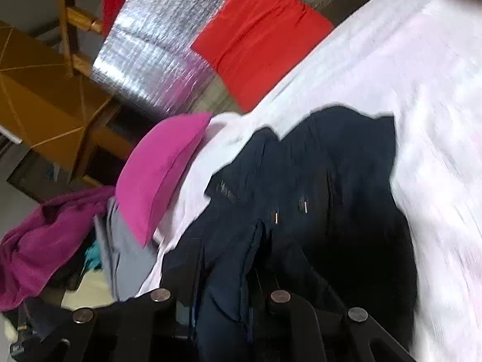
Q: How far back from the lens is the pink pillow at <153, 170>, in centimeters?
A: 64.7 cm
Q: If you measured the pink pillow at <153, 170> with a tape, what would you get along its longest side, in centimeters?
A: 34.1 cm
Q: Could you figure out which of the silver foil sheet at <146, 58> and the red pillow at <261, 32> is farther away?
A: The silver foil sheet
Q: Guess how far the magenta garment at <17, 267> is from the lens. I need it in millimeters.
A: 676 mm
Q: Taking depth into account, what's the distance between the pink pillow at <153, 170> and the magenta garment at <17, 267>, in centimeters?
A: 65.7 cm
